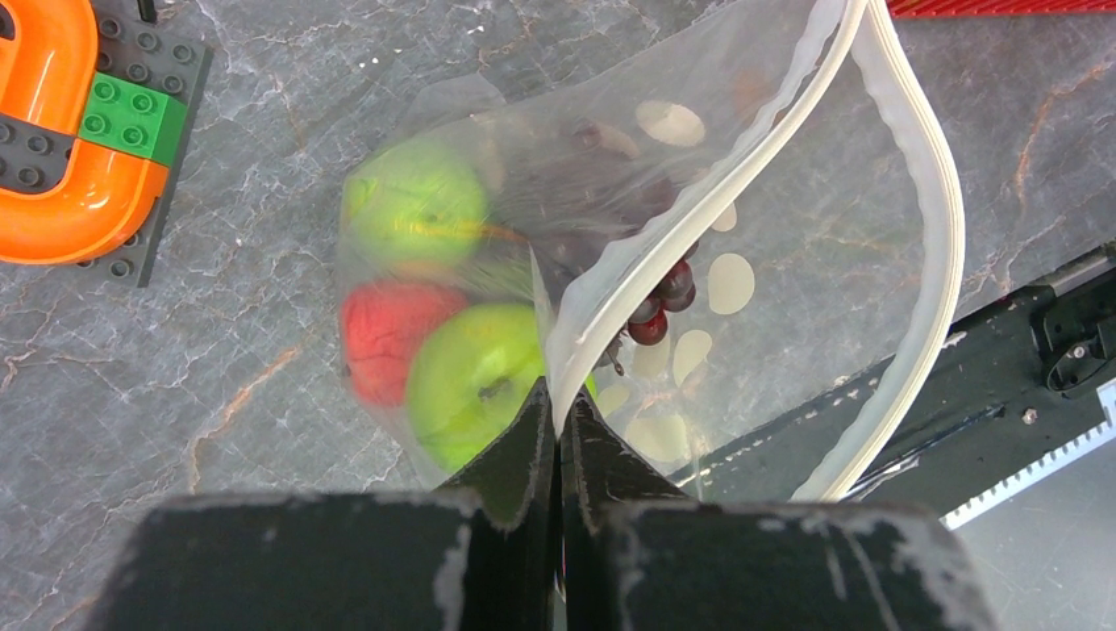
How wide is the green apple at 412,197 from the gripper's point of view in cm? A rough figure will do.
8 cm
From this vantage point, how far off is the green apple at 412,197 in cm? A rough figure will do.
28 cm
